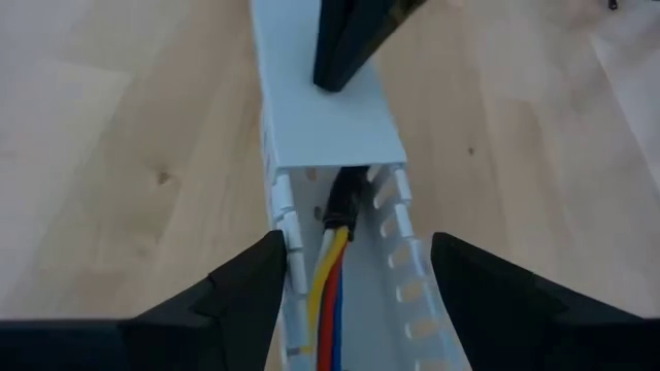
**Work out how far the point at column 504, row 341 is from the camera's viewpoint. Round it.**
around 3 in

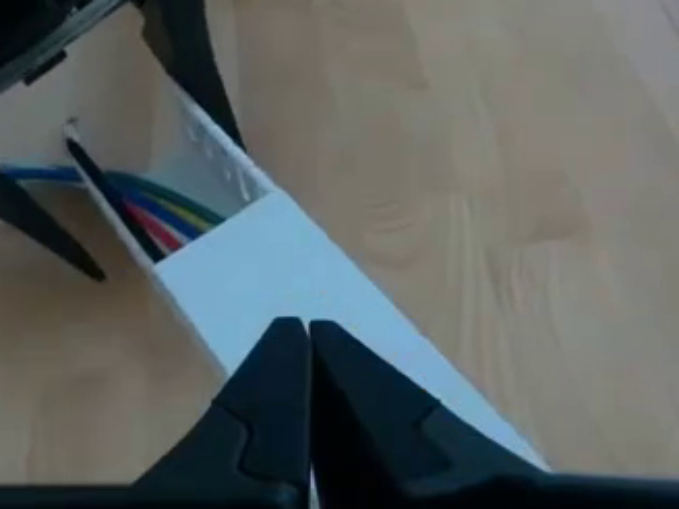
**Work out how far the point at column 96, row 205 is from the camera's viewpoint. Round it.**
around 11 in

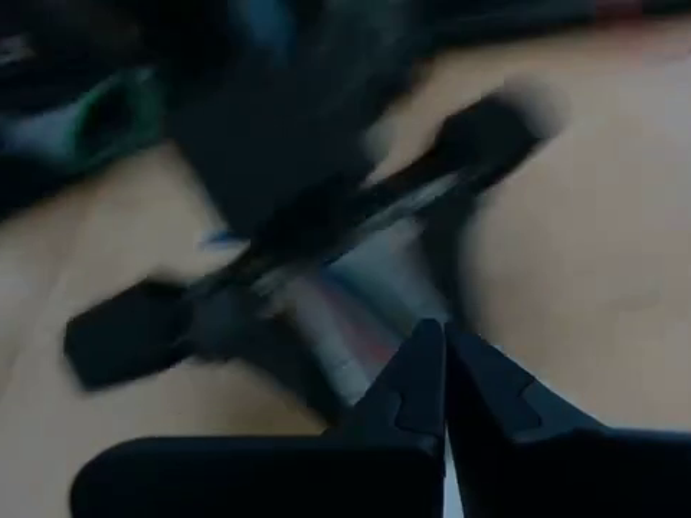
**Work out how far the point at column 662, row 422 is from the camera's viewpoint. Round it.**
around 7 in

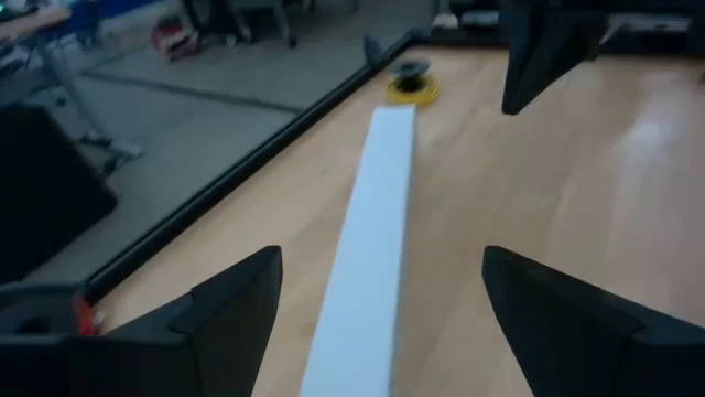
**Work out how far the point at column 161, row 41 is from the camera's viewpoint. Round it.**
around 114 in

